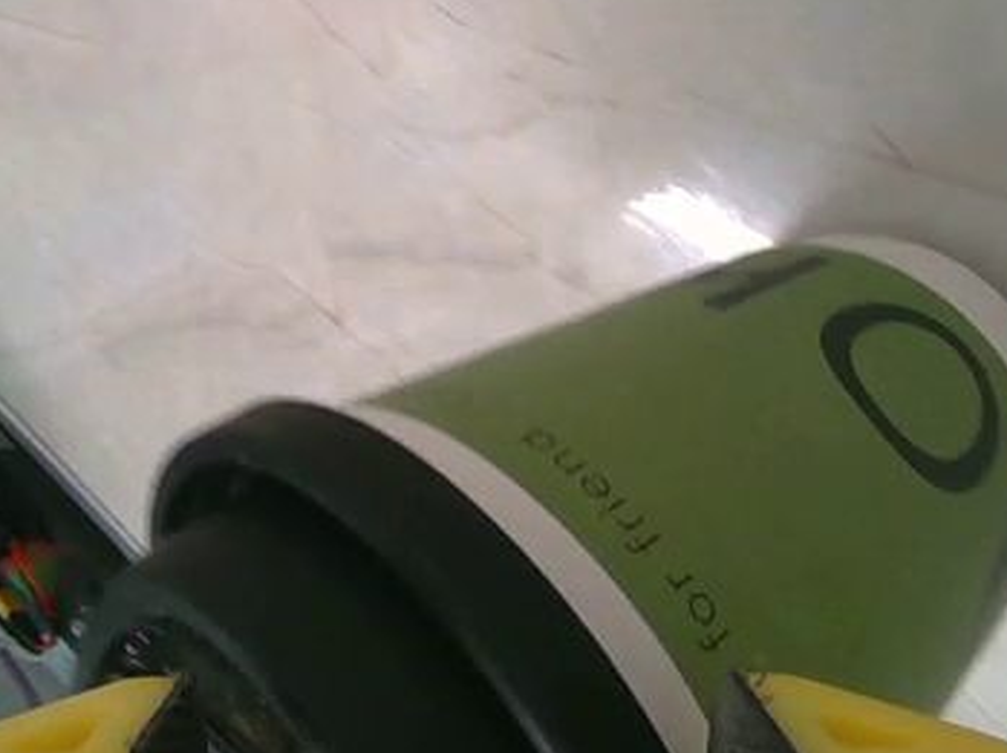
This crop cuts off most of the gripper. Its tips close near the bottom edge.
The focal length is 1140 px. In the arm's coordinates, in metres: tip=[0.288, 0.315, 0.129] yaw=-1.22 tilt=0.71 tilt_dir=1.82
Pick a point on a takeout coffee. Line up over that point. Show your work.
Takeout coffee: at (768, 448)
Where the gripper would land: (454, 734)
Error right in the image: about 0.003 m
Error up in the image: about 0.006 m
Image right, in the arm's axes = (cos(yaw), sin(yaw)) = (cos(-1.22), sin(-1.22)) = (0.344, -0.939)
Image up, in the arm's axes = (-sin(yaw), cos(yaw)) = (0.939, 0.344)
Move = error right * image right + error up * image up = 0.003 * (0.344, -0.939) + 0.006 * (0.939, 0.344) = (0.007, -0.001) m
New position = tip + move = (0.288, 0.315) + (0.007, -0.001) = (0.295, 0.314) m
Length of the move = sqrt(0.007^2 + (-0.001)^2) = 0.007 m
Lined up before the move (within 0.02 m)? 0.007 < 0.02, so yes
